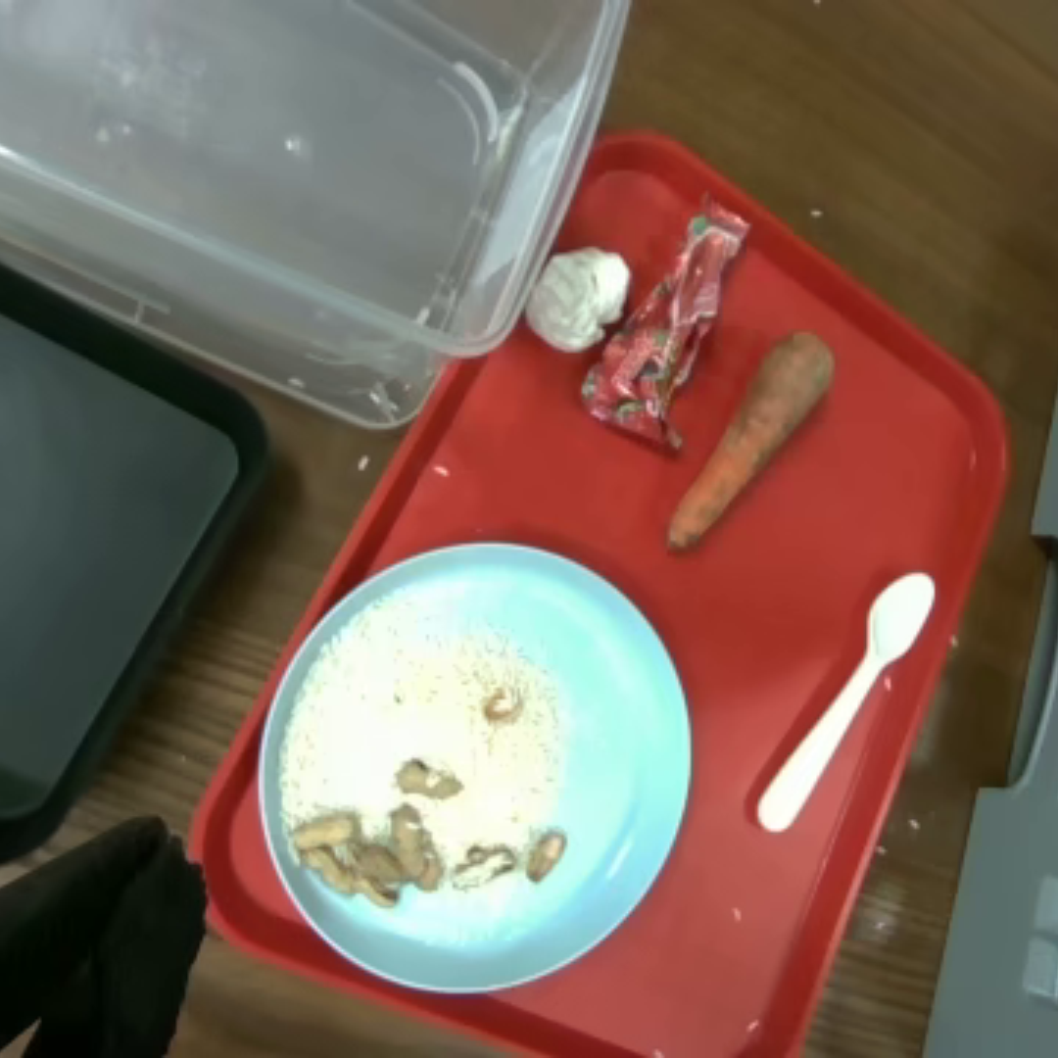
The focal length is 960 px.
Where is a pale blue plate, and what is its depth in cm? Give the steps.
Position in the image: (459, 941)
Edges: (474, 545), (474, 991)
Span in the image = 991 - 545 = 446 px
True span ~ 18.4 cm
Distance from the camera = focal length * true span / span in the image = 960 * 18.4 / 446 = 39.6 cm
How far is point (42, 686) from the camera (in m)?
0.352
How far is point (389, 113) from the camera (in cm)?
42.7
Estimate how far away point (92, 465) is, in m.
0.366
